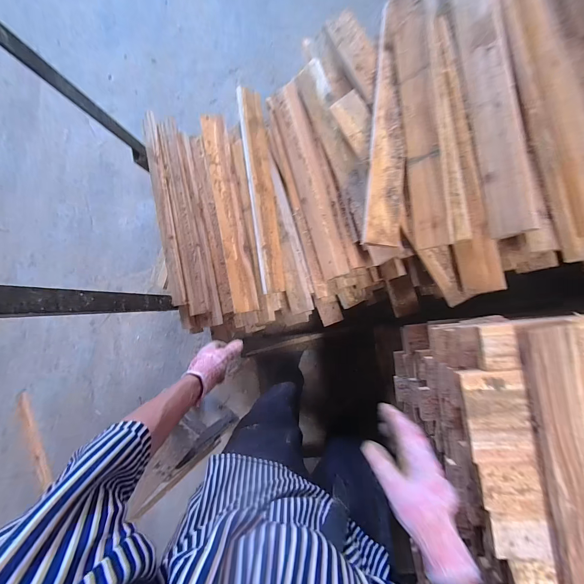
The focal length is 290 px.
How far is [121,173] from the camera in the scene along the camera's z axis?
1347 millimetres

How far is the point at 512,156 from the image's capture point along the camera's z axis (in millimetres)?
477

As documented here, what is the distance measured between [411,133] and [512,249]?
0.280 meters

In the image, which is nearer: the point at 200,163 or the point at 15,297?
the point at 15,297

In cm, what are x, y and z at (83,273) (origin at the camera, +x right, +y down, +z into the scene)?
(-96.7, -8.8, 136.1)

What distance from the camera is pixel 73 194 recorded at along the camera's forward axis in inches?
55.25

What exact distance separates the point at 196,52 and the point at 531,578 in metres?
1.935

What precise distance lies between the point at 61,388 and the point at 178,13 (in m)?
1.836

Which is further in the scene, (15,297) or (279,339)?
(279,339)

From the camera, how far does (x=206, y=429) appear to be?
100.8 cm

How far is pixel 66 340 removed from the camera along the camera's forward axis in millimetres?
1350

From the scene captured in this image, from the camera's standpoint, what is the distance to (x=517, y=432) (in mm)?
397

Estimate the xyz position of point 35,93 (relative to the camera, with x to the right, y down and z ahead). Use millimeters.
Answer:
(-1211, -938, 1386)

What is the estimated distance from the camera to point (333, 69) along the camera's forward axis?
672 millimetres

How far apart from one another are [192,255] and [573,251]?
747mm

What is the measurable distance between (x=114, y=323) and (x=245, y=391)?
675 millimetres

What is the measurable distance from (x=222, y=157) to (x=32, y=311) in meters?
0.534

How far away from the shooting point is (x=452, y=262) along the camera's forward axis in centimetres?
56.6

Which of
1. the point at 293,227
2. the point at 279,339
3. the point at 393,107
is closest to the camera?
the point at 393,107

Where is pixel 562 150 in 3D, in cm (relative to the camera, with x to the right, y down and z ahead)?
(42.8, -22.4, 46.4)

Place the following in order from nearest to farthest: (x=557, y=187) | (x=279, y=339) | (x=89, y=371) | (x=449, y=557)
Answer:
(x=449, y=557) → (x=557, y=187) → (x=279, y=339) → (x=89, y=371)

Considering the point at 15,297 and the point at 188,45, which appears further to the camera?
the point at 188,45

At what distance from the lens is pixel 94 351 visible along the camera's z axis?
1.338 metres
